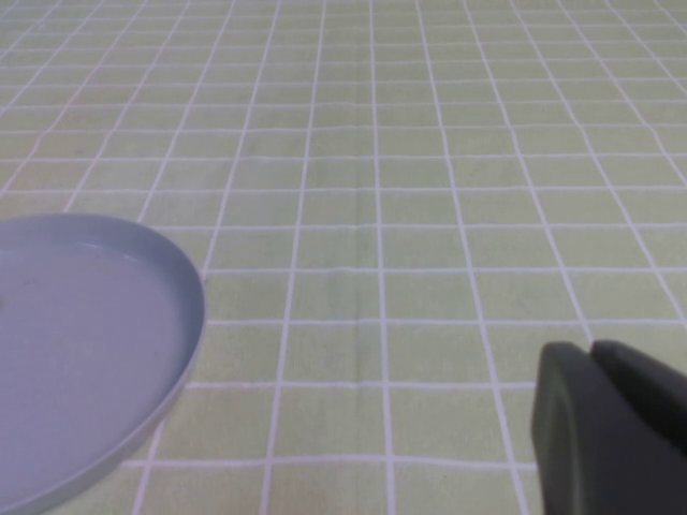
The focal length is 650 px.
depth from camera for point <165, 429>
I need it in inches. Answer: ~11.0 inches.
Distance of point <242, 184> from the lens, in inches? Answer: ~16.5 inches.
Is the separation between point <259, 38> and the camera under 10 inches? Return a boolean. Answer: False
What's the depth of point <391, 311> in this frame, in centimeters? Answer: ~33.0 centimeters.
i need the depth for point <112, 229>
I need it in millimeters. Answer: ~367 millimeters.
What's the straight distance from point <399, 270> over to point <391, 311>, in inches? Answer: ~1.3 inches.
